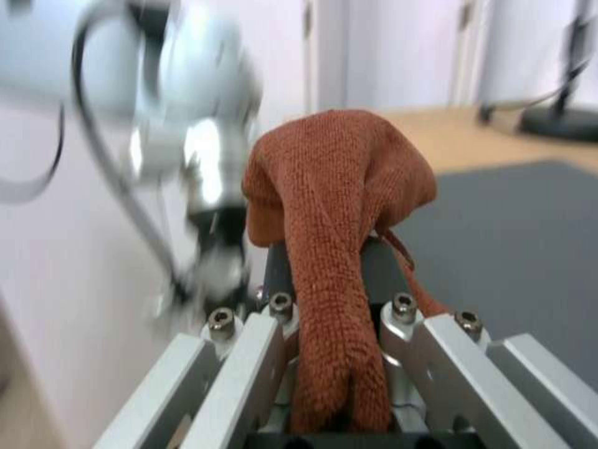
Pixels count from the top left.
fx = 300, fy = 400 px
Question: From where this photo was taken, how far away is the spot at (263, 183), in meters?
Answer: 0.147m

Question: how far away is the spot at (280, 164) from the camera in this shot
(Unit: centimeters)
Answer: 13.1cm

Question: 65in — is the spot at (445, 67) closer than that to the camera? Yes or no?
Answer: Yes

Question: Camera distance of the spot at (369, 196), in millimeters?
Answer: 133mm

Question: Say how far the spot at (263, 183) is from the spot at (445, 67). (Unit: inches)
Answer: 46.7in

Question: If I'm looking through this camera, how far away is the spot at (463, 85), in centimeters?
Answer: 110.0cm

